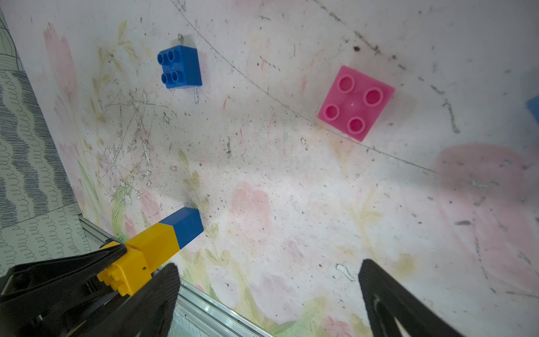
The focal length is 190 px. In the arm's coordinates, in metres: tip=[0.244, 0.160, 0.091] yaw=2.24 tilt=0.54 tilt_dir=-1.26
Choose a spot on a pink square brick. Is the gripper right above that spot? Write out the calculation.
Pink square brick: pixel (358, 97)
Going straight down, the gripper lands at: (315, 203)
Error right in the picture ~ 0.026 m
Error up in the picture ~ 0.080 m
Picture right, in the arm's axes = (cos(yaw), sin(yaw)) = (cos(2.24), sin(2.24)) = (-0.620, 0.784)
Picture up, in the arm's axes = (-sin(yaw), cos(yaw)) = (-0.784, -0.620)
Move = error right * picture right + error up * picture up = 0.026 * (-0.620, 0.784) + 0.080 * (-0.784, -0.620) = (-0.079, -0.029) m
New position = tip + move = (0.244, 0.160) + (-0.079, -0.029) = (0.165, 0.131) m
Length of the move = sqrt((-0.079)**2 + (-0.029)**2) = 0.084 m
Lined up (within 0.02 m)? 0.084 >= 0.02, so no
